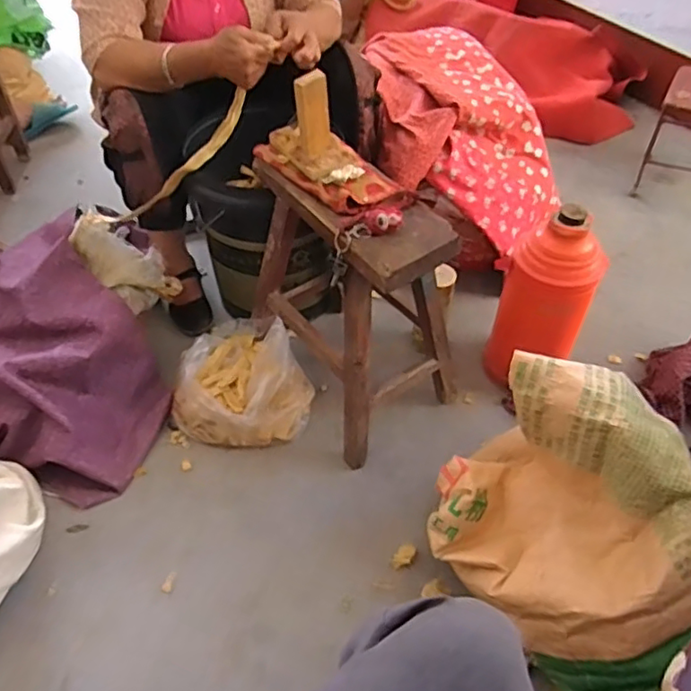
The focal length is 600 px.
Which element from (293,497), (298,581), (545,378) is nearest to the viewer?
(545,378)

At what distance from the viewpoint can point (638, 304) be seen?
1409 mm

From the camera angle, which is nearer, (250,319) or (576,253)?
(576,253)

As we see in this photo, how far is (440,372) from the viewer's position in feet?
3.731

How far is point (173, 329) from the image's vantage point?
133.1 centimetres

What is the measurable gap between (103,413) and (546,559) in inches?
30.50

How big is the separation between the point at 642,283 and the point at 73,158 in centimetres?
164.3

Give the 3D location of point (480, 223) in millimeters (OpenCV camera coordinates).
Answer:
(282, -254, 1263)

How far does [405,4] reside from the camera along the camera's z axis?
2246 millimetres

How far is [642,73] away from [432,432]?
161.1 centimetres

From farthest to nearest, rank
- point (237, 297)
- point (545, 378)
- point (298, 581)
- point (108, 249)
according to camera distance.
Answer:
point (237, 297) > point (108, 249) > point (298, 581) > point (545, 378)

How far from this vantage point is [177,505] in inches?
41.32

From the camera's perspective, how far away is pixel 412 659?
0.416m

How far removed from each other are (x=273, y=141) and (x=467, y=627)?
825 millimetres

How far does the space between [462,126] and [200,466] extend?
2.879 feet

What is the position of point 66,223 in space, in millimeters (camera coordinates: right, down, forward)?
(-582, -256, 1264)

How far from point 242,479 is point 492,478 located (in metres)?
0.448

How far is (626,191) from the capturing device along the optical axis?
1.706 meters

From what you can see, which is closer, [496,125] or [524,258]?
[524,258]

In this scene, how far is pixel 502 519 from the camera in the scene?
2.946 feet

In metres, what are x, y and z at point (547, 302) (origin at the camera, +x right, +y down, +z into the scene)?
(0.367, -0.077, 1.096)

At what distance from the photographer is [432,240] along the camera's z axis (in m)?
0.838
